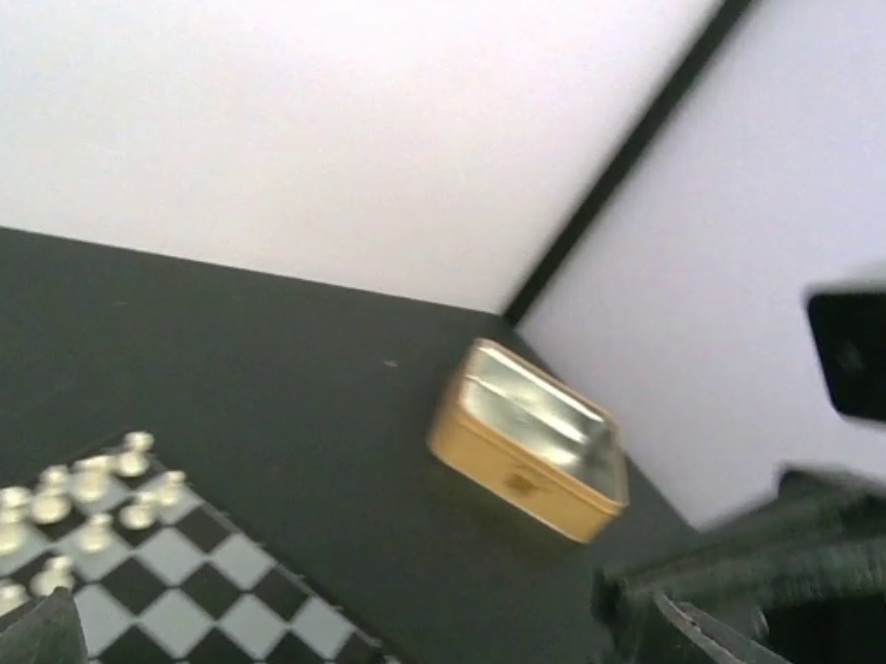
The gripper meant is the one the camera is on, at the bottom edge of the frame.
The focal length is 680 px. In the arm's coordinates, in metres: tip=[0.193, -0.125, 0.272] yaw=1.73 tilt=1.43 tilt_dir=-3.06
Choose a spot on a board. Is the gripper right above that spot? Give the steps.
Board: pixel (224, 656)
Where the gripper would land: below the picture
Offset right in the picture: about 0.042 m
Offset up in the picture: about 0.161 m
Picture right, in the arm's axes = (cos(yaw), sin(yaw)) = (cos(1.73), sin(1.73)) = (-0.159, 0.987)
Picture up, in the arm's axes = (-sin(yaw), cos(yaw)) = (-0.987, -0.159)
Move = offset right * picture right + offset up * picture up = 0.042 * (-0.159, 0.987) + 0.161 * (-0.987, -0.159) = (-0.166, 0.016) m
Target = tip + move = (0.193, -0.125) + (-0.166, 0.016) = (0.027, -0.109) m
Length of the move = sqrt((-0.166)^2 + 0.016^2) = 0.167 m
Lined up (within 0.02 m)? 0.167 >= 0.02, so no
